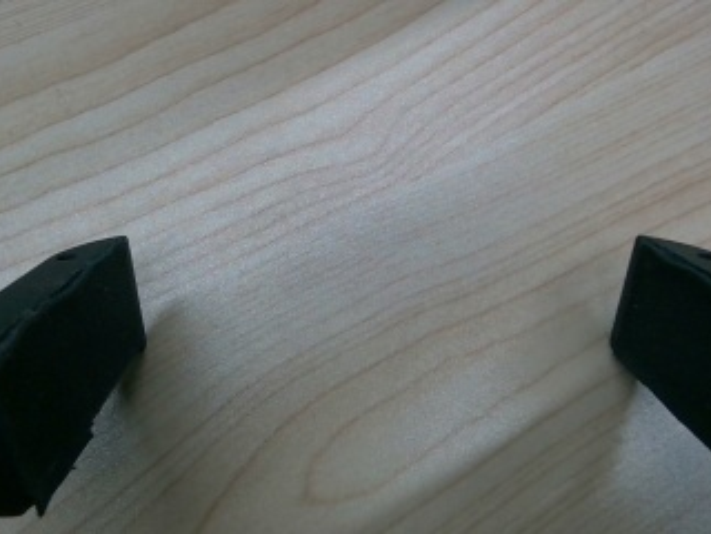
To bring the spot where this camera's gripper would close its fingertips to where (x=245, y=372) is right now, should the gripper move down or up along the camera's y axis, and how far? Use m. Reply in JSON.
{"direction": "down", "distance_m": 0.019}

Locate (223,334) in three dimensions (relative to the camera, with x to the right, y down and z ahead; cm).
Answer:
(-2.7, 1.4, 9.8)

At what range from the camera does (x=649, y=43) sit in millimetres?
128

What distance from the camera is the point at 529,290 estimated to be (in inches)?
4.01

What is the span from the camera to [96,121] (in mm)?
115

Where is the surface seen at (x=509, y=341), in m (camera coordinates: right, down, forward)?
(0.031, 0.015, 0.098)

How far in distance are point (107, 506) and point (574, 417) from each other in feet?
0.29

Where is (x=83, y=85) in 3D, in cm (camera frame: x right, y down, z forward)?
(-6.8, -4.5, 11.9)

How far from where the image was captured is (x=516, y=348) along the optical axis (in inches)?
3.82

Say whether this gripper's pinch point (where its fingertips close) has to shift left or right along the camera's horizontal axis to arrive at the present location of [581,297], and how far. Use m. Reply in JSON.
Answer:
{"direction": "right", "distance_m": 0.040}

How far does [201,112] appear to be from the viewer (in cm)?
11.7

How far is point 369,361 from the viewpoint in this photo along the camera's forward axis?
0.10m

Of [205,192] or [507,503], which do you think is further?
[205,192]

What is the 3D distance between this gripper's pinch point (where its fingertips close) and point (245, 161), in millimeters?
42

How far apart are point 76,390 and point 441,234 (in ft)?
0.24

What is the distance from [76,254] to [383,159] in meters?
0.07

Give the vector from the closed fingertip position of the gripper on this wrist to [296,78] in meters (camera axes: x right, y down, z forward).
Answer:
(-0.022, -0.049, 0.009)

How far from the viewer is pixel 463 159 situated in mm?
114

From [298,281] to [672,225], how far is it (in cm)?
8.4

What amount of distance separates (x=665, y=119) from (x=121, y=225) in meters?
0.13

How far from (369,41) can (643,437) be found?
0.11 metres

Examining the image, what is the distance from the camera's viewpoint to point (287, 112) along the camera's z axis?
117mm

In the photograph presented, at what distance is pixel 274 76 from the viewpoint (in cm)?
12.1

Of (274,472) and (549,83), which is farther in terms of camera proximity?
(549,83)

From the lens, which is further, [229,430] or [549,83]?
[549,83]
